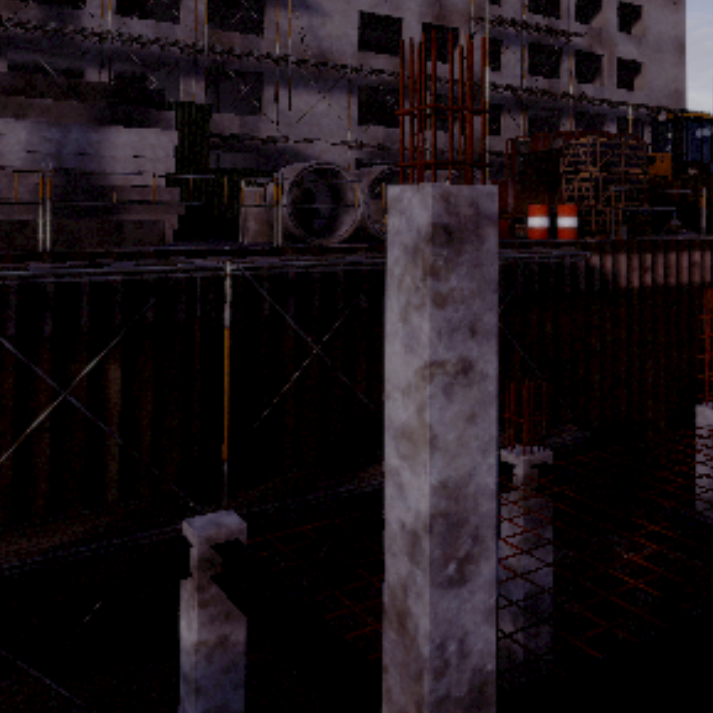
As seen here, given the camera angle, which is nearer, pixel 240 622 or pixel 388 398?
pixel 388 398

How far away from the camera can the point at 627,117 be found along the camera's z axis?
53.3 m

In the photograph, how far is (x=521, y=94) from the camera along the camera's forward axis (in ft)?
150

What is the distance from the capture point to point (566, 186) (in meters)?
20.6

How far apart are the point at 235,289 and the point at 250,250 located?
2.53ft

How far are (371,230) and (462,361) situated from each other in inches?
439

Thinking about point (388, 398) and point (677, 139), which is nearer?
point (388, 398)

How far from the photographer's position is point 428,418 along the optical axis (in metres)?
5.70

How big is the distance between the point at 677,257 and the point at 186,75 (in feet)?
84.4

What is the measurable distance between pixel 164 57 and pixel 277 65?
5348 mm

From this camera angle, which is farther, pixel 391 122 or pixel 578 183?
pixel 391 122

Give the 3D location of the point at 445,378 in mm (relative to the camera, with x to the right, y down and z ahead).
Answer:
(646, 135, 5708)

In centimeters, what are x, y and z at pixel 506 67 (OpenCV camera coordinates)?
(904, -1751, 4521)

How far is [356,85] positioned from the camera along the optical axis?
40.9 metres

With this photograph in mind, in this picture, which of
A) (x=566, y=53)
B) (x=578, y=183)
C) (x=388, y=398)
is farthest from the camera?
(x=566, y=53)

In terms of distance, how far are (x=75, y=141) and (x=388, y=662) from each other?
13.1 meters

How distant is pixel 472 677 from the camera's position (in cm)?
619

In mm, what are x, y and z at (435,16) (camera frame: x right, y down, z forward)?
(4329, -19388, 42396)

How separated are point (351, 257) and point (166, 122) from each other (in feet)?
21.1

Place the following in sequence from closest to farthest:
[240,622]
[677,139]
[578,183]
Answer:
[240,622] < [578,183] < [677,139]

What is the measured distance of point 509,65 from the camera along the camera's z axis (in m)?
45.3

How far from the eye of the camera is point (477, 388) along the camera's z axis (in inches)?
231

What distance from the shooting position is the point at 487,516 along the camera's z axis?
606 cm
